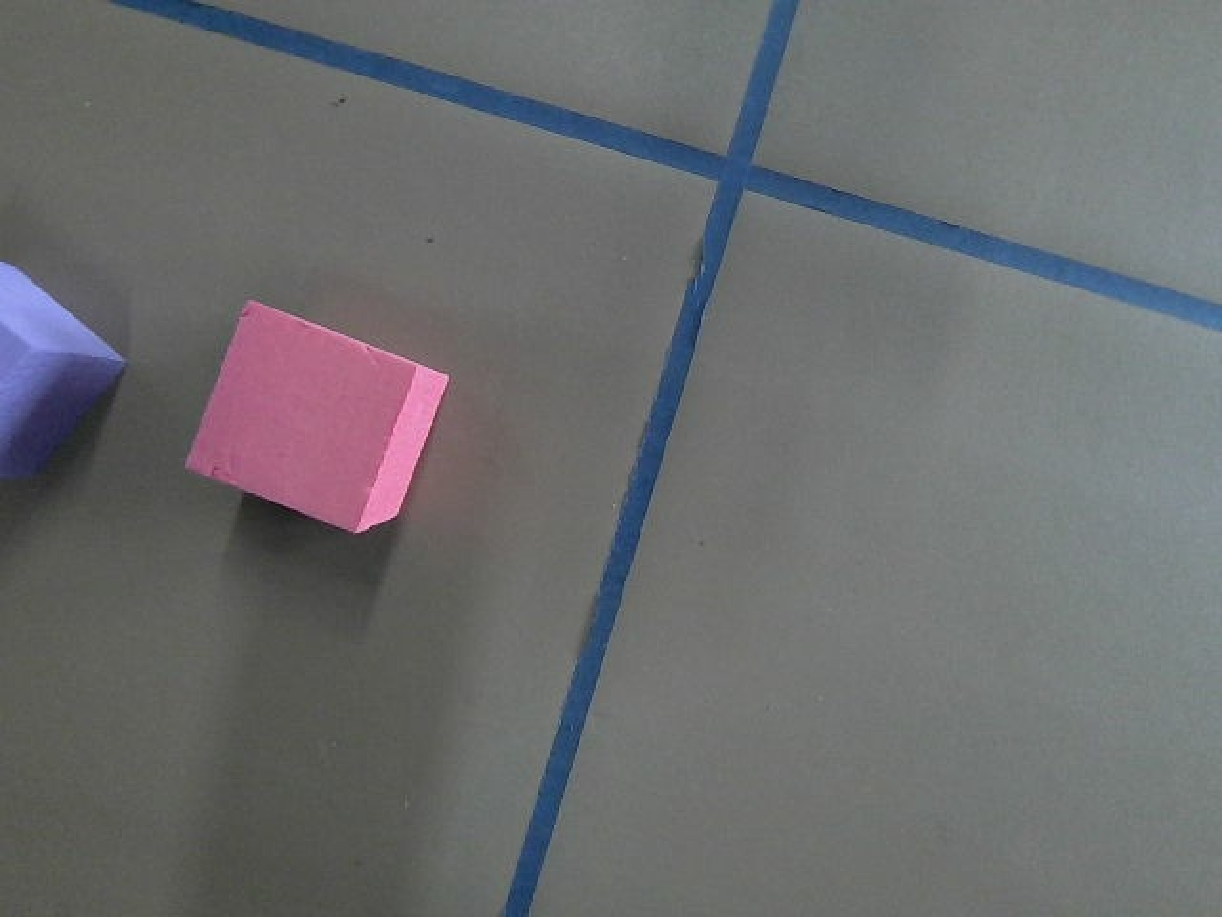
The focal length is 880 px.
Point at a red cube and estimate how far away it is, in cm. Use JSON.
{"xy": [316, 413], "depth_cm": 28.2}
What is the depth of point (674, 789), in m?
0.360
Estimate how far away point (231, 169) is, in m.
0.351
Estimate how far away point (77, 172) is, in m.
0.350
